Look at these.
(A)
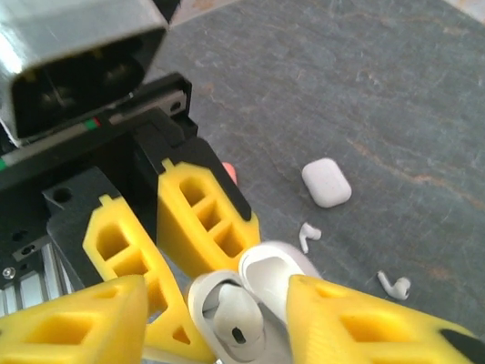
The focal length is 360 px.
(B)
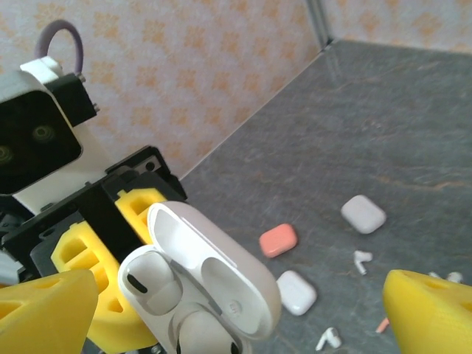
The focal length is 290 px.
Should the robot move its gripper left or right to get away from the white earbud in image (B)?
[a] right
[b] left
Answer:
b
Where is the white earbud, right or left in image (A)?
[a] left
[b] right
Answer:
b
